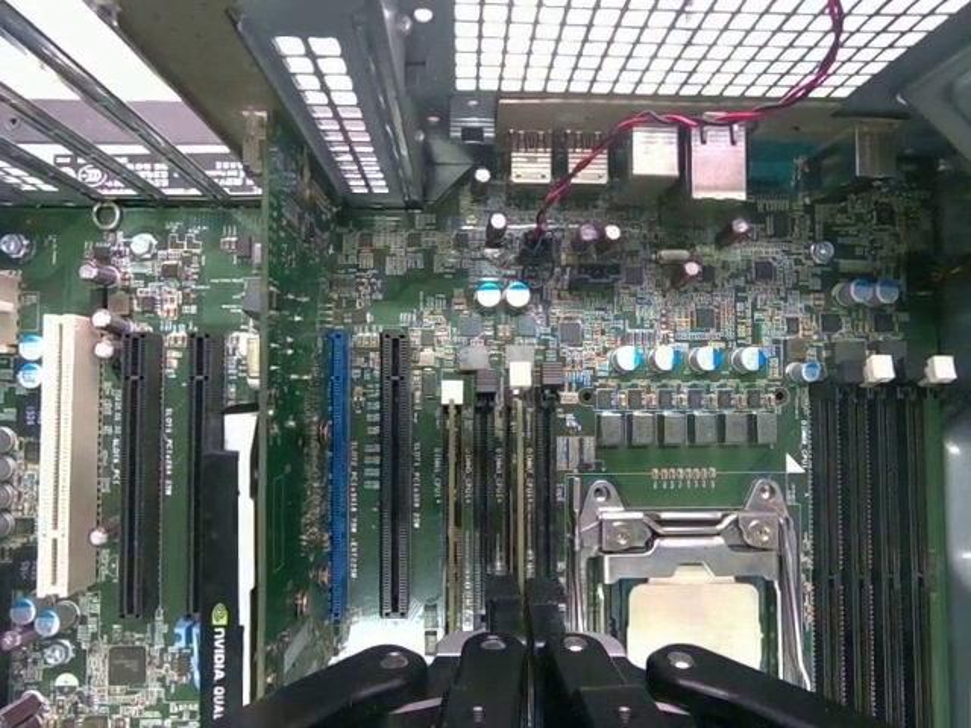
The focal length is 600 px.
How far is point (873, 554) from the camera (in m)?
0.20
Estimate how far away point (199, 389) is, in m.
0.19
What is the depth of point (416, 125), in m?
0.17
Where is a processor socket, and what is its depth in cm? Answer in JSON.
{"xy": [691, 608], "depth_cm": 19.2}
